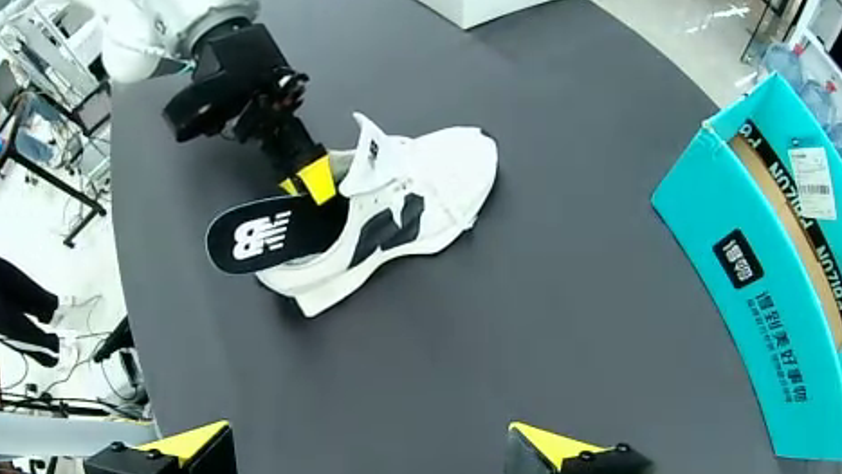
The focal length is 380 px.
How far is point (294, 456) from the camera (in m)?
0.38
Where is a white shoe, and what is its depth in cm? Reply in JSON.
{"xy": [419, 191], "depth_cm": 35.7}
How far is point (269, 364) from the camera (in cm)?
41.4
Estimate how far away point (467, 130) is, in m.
0.38
